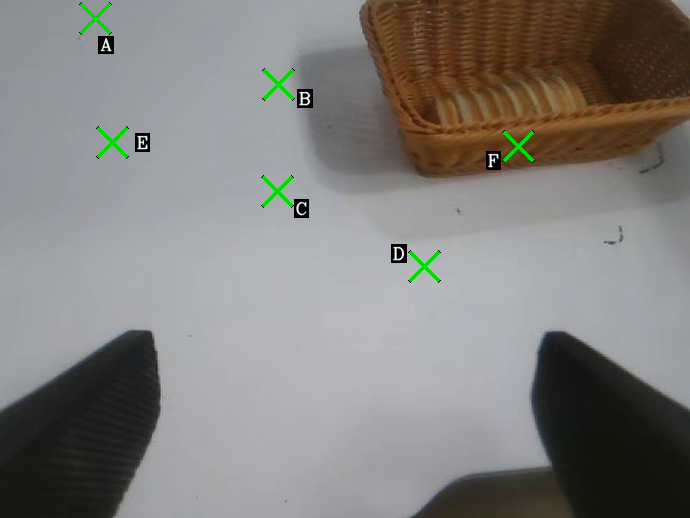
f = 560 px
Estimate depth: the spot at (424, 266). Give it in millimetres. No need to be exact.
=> 392
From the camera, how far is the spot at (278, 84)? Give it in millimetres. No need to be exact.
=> 504
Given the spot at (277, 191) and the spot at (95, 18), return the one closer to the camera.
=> spot at (277, 191)
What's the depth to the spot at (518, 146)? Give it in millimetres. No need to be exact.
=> 400
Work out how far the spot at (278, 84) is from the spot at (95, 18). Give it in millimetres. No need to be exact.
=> 201
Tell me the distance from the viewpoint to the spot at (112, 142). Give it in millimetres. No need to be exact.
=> 456
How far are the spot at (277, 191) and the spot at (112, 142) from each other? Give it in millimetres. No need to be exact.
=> 146
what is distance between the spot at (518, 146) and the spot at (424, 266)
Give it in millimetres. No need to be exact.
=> 109
